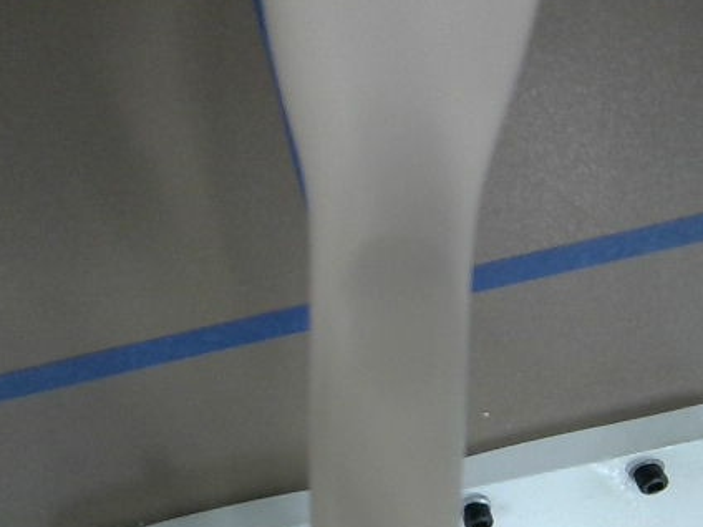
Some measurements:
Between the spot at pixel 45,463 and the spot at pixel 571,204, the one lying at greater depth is the spot at pixel 45,463.
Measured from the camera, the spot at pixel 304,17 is 10.6 centimetres away.
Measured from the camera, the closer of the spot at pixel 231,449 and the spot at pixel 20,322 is the spot at pixel 20,322.
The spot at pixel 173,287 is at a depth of 20.1 centimetres.
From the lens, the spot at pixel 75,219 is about 18.4 centimetres away.
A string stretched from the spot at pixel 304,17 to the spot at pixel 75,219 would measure 10.2 centimetres.
